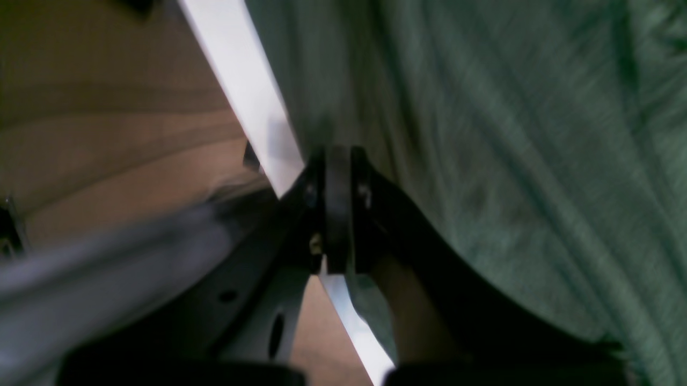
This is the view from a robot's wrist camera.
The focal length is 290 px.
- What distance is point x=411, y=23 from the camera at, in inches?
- 5.7 inches.
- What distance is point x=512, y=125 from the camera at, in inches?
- 5.7 inches.
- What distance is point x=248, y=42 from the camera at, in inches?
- 6.6 inches.
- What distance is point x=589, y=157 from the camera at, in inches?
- 5.5 inches.
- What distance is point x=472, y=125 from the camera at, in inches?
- 5.9 inches.
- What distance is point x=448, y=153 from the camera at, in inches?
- 6.1 inches.
